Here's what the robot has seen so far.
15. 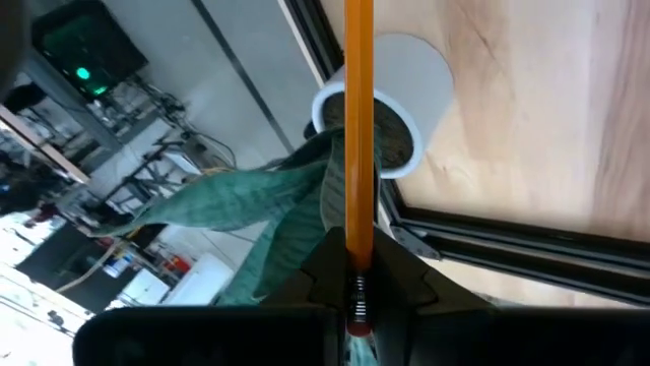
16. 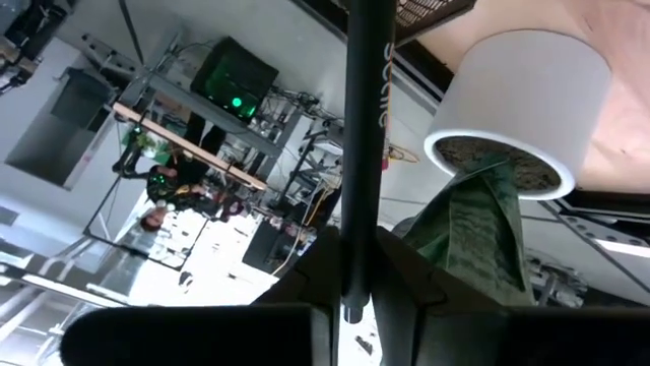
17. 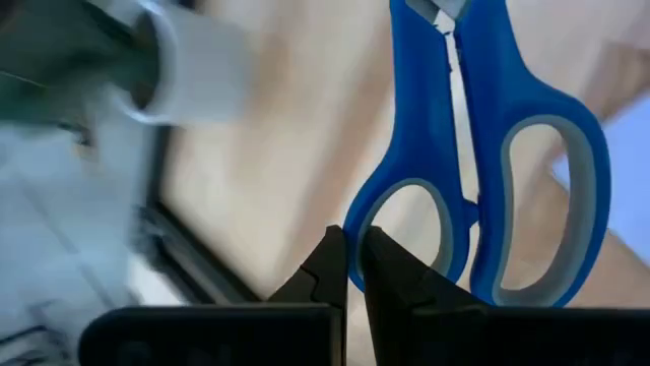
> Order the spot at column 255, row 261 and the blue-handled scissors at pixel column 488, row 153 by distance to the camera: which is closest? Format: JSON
{"value": "blue-handled scissors at pixel column 488, row 153"}
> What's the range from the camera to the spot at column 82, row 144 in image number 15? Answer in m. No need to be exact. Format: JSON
{"value_m": 2.4}
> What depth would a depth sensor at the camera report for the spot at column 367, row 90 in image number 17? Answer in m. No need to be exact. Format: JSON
{"value_m": 0.2}
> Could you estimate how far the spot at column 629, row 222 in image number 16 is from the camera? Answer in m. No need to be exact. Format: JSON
{"value_m": 0.3}
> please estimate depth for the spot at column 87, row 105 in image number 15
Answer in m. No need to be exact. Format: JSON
{"value_m": 2.1}
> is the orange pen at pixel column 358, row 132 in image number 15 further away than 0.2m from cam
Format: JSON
{"value": false}
